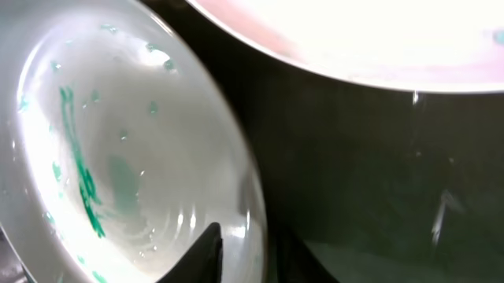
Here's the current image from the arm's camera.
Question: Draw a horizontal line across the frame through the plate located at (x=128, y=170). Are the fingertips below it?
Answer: yes

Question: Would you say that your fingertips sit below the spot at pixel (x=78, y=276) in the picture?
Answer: no

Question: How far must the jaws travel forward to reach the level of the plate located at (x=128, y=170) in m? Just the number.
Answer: 0.038

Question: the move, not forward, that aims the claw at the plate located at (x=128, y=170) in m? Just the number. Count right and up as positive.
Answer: -0.061, 0.004

